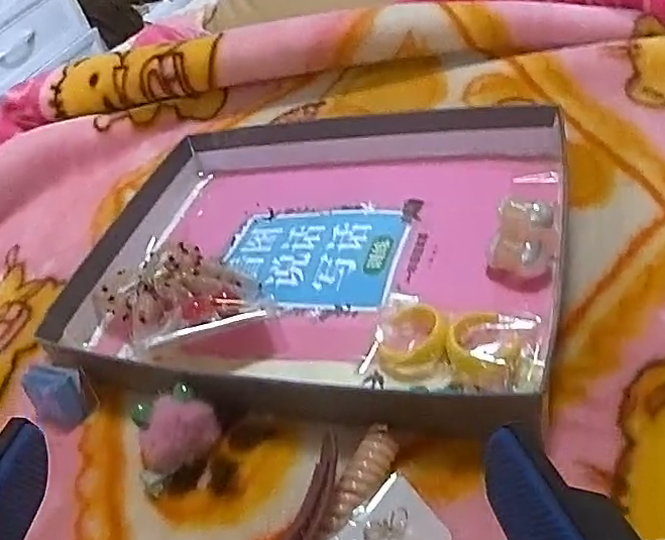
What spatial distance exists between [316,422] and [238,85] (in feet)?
1.388

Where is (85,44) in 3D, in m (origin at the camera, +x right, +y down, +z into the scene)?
(-0.694, -0.648, 1.586)

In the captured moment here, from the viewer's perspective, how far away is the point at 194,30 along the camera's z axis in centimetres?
77.0

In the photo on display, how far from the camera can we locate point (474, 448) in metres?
0.271

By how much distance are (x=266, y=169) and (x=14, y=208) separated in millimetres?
281

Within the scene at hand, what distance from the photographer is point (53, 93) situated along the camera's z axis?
2.042 ft

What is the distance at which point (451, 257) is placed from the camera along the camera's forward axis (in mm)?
360

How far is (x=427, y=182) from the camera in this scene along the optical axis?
42.3 centimetres

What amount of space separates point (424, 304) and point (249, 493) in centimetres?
13.1

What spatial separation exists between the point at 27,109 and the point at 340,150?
0.401 m

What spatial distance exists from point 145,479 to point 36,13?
1.585 metres

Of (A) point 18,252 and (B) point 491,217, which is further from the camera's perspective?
(A) point 18,252

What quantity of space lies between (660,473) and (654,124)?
0.260 m

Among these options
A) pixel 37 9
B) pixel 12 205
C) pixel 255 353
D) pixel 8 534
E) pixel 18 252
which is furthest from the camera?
pixel 37 9

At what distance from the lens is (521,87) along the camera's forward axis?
47.2 cm

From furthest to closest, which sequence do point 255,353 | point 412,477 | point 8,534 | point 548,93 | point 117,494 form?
1. point 548,93
2. point 255,353
3. point 117,494
4. point 412,477
5. point 8,534

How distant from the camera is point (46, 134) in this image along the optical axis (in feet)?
1.943

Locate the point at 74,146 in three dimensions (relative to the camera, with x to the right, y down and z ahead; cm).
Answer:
(-26.6, -12.9, 59.4)

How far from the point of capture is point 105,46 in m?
1.648

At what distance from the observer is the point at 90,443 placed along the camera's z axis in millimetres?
331

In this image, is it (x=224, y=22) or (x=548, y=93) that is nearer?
(x=548, y=93)

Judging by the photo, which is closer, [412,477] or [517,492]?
[517,492]

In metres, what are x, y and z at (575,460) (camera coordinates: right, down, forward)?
(0.109, 0.083, 0.251)
